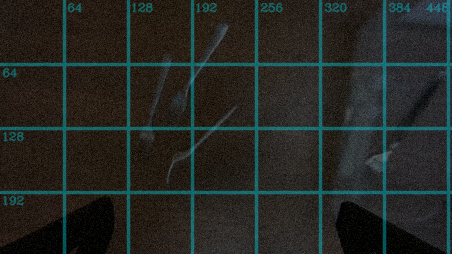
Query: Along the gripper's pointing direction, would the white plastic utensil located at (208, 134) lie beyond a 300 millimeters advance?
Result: No.
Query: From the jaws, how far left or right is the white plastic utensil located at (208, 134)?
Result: Left by 29 millimeters.
